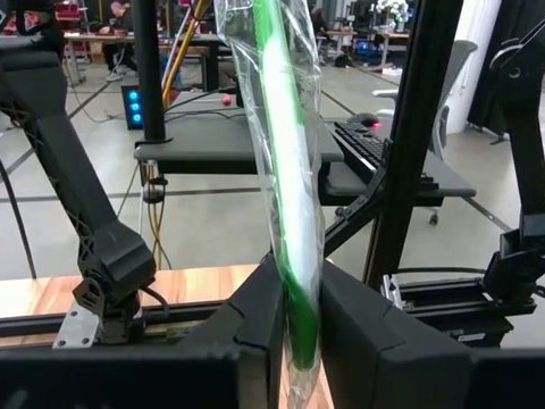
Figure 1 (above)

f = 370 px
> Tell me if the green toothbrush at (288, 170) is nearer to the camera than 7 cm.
No.
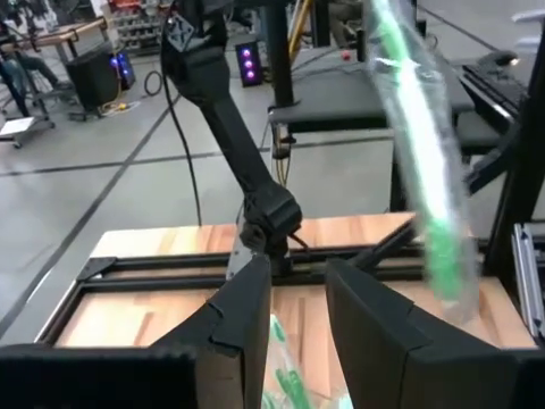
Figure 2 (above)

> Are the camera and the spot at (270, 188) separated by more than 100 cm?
No.
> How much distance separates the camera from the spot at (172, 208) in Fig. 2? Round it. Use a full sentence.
The camera sees the spot at (172, 208) in Fig. 2 at a depth of 250 cm.
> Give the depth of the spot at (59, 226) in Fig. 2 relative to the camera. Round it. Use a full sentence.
The distance from the camera to the spot at (59, 226) in Fig. 2 is 247 cm.
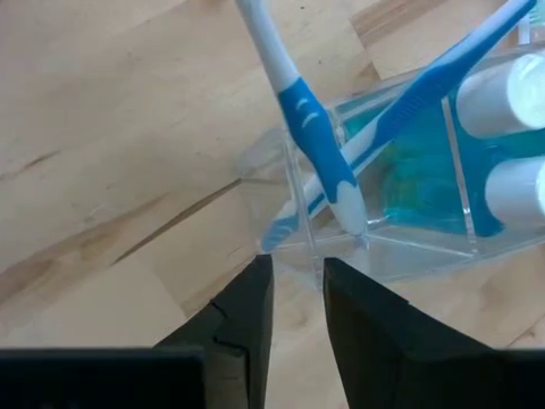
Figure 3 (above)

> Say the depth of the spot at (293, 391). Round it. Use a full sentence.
The z-distance from the camera to the spot at (293, 391) is 19 cm.
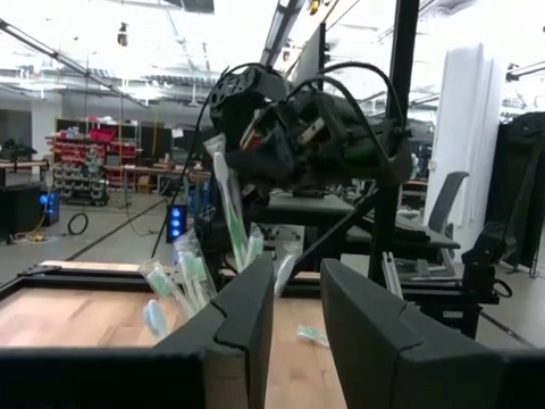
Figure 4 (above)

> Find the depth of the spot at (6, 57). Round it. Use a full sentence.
From the viewpoint of this photo, the spot at (6, 57) is 429 cm away.
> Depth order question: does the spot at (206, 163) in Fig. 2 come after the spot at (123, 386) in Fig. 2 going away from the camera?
Yes.
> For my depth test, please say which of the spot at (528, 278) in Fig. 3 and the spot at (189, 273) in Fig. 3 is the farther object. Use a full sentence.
Of the spot at (528, 278) in Fig. 3 and the spot at (189, 273) in Fig. 3, the camera is farther from the spot at (528, 278) in Fig. 3.
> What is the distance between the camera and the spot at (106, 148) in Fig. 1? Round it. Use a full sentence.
The estimated depth of the spot at (106, 148) in Fig. 1 from the camera is 361 cm.
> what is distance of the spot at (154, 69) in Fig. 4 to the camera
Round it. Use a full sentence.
Measured from the camera, the spot at (154, 69) in Fig. 4 is 453 cm away.
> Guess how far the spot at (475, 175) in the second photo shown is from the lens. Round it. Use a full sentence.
The distance from the camera to the spot at (475, 175) in the second photo shown is 52 cm.
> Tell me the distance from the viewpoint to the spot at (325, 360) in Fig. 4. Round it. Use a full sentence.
The spot at (325, 360) in Fig. 4 has a depth from the camera of 43 cm.
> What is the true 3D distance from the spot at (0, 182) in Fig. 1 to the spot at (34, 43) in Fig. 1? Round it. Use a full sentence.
Measured point to point, the spot at (0, 182) in Fig. 1 and the spot at (34, 43) in Fig. 1 are 314 cm apart.
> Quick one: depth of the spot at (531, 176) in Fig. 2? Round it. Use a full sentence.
The range from the camera to the spot at (531, 176) in Fig. 2 is 51 cm.
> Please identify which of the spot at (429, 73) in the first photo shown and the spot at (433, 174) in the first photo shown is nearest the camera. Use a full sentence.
When the spot at (429, 73) in the first photo shown and the spot at (433, 174) in the first photo shown are compared by distance to the camera, the closer is the spot at (429, 73) in the first photo shown.
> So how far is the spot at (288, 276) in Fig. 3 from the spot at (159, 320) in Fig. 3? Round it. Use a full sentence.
Between the spot at (288, 276) in Fig. 3 and the spot at (159, 320) in Fig. 3, the distance is 7 cm.
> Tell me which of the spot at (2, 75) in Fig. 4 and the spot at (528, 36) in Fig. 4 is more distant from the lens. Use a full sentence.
Between the spot at (2, 75) in Fig. 4 and the spot at (528, 36) in Fig. 4, the more distant from the lens is the spot at (2, 75) in Fig. 4.
